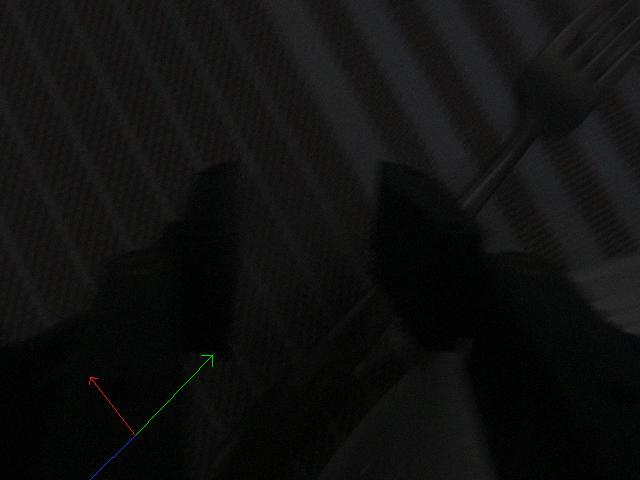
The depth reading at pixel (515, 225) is 5in.
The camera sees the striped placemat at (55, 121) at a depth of 4in.
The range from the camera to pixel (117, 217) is 4in.
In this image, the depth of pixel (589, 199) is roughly 5in.
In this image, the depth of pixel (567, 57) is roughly 6in.
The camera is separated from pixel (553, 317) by 3in.
